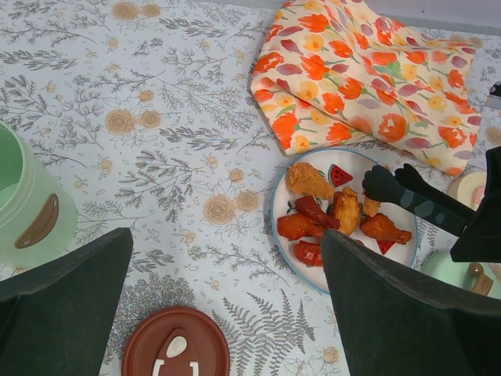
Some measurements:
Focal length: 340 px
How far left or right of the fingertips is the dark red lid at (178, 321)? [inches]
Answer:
Maybe 2.2 inches left.
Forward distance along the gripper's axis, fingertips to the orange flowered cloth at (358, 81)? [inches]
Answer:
Something like 13.7 inches.
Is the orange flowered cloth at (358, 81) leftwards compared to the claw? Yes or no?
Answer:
No
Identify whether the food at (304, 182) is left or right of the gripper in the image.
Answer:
From what I can see, right.
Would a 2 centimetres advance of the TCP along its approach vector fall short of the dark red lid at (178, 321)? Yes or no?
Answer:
Yes
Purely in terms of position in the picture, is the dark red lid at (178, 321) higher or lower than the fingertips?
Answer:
In the picture, the dark red lid at (178, 321) appears lower than the fingertips.
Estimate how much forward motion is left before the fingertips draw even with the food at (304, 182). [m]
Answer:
Still 0.203 metres.
